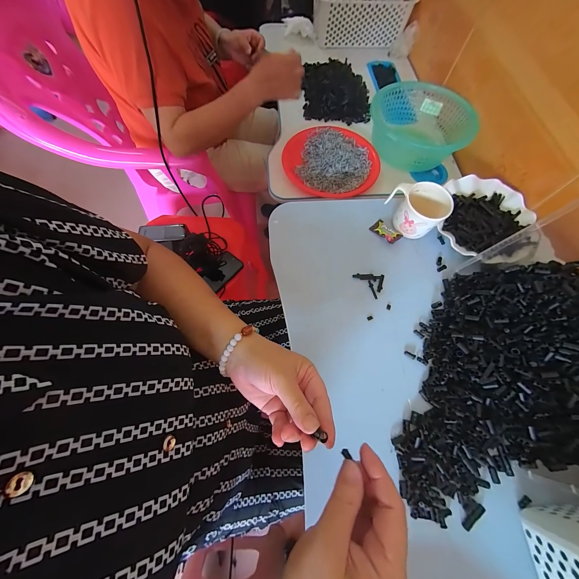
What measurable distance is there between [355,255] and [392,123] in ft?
1.551

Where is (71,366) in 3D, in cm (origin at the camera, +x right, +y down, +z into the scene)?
(-15.0, 5.3, 16.8)

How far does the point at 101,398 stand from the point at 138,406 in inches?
1.12

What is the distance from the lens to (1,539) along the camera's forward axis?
13.1 cm

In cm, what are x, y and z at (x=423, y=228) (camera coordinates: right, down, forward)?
(22.6, -10.3, 41.0)

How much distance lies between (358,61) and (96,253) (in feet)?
3.478

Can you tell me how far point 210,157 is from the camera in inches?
31.32

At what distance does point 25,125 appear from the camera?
1.884 ft

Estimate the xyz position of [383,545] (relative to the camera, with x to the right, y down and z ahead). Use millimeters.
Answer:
(64, 173, 165)

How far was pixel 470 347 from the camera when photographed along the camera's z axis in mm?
360

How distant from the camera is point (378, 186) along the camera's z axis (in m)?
0.563

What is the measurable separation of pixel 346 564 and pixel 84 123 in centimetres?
114.9

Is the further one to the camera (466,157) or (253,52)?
(253,52)

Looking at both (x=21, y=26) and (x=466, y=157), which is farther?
(x=21, y=26)

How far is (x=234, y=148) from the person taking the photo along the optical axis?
839mm

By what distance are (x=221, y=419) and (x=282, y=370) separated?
0.406 ft

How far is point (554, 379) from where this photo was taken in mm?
323

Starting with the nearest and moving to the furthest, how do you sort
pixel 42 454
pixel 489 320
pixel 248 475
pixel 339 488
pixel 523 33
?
1. pixel 42 454
2. pixel 339 488
3. pixel 489 320
4. pixel 248 475
5. pixel 523 33

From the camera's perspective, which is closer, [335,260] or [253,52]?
[335,260]

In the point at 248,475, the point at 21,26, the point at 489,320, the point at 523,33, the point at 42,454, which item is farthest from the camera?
the point at 21,26

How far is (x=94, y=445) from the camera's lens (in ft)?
0.561

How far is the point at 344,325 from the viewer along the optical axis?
1.338 ft

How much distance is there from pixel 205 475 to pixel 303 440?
131 mm
